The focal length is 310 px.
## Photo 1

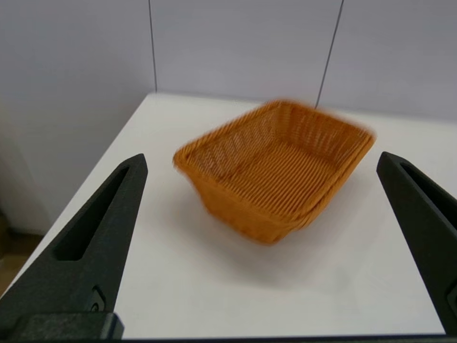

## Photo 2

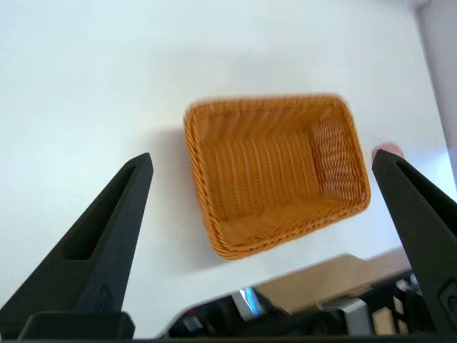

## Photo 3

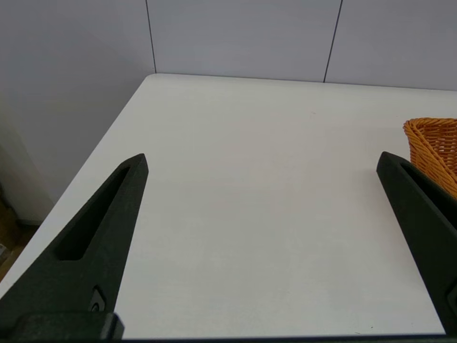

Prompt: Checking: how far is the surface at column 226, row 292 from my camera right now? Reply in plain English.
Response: 31.1 centimetres from the camera.

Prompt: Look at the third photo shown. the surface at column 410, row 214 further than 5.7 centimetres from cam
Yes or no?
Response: yes

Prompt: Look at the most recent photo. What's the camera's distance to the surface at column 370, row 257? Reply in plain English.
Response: Maybe 34.7 centimetres.

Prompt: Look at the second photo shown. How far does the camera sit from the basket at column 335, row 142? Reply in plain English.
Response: The basket at column 335, row 142 sits about 51.0 centimetres away.

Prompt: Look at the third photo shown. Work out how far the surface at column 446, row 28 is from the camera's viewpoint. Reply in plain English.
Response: That's 62.4 centimetres.

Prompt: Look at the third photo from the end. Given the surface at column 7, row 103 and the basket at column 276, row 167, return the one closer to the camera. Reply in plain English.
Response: The basket at column 276, row 167 is nearer the lens.

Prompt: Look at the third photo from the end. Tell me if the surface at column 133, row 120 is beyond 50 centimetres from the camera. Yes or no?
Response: yes

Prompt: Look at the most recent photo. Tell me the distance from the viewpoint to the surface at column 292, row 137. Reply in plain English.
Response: About 53.3 centimetres.

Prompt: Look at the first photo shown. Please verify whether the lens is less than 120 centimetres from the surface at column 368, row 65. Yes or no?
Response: yes

